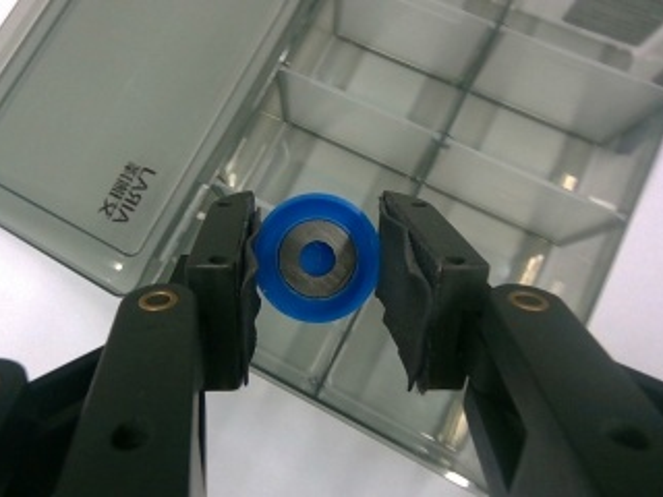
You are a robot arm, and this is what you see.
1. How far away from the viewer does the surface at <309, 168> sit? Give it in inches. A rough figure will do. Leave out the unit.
8
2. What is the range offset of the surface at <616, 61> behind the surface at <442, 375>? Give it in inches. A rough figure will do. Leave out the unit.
5
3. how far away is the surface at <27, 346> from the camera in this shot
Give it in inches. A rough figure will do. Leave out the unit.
7
